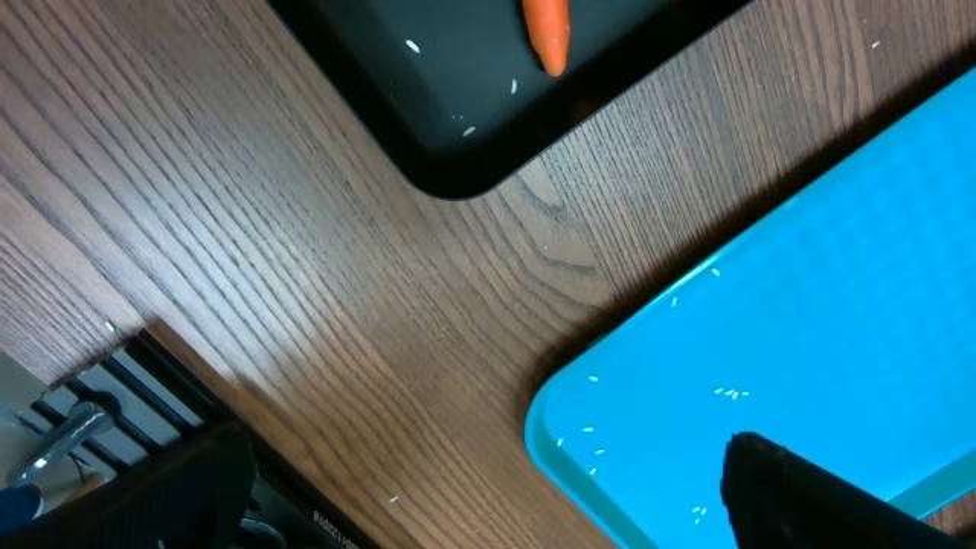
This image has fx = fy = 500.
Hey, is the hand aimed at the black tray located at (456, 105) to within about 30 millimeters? No.
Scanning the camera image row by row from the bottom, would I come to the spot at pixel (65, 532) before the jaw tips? Yes.
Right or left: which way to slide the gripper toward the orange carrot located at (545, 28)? Should be right.
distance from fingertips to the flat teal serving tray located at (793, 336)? The fingertips are 268 millimeters from the flat teal serving tray located at (793, 336).
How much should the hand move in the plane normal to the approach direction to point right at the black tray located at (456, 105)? To line the gripper up with the black tray located at (456, 105) in its own frame, it should move 14 millimeters to the left and 44 millimeters up.
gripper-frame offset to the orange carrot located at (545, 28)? The fingertips will meet the orange carrot located at (545, 28) after a gripper-frame move of 22 millimeters to the right, 74 millimeters up and 145 millimeters forward.
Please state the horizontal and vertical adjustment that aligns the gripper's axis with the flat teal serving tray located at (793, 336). The sideways and vertical offset from the gripper's axis to the flat teal serving tray located at (793, 336) is 181 millimeters to the right and 89 millimeters down.
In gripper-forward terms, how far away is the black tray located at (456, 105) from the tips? 154 millimeters ahead.
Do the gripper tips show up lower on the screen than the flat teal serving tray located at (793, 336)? Yes.
